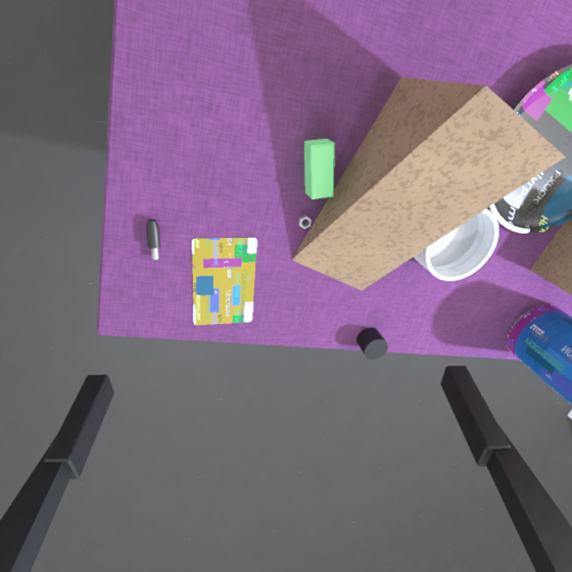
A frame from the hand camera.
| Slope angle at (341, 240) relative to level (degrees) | 30 |
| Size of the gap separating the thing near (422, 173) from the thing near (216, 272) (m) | 0.033 |
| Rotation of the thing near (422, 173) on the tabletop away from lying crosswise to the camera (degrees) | 59 |
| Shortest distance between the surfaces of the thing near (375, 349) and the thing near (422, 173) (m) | 0.048 |
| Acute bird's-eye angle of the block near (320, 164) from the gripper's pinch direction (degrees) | 88 |
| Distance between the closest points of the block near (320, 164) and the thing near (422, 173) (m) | 0.006 |
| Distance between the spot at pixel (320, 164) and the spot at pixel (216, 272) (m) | 0.126 |
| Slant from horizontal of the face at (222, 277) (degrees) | 0 |
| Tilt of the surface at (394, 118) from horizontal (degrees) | 90 |
